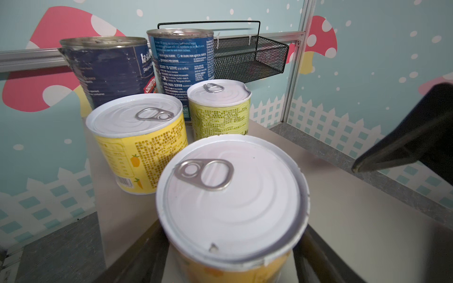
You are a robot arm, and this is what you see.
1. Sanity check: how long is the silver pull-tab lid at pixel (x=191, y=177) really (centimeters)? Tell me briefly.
Estimated 3.0 centimetres.
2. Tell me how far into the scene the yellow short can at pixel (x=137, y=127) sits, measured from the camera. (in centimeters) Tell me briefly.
12.3 centimetres or so.
